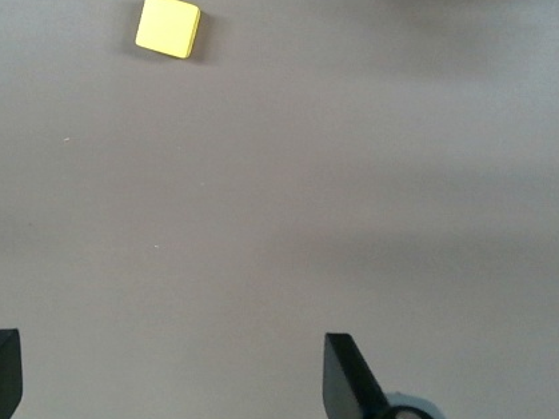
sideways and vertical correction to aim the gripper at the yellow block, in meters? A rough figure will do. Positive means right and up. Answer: -0.03, 0.15
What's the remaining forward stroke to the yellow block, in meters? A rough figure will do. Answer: 0.34
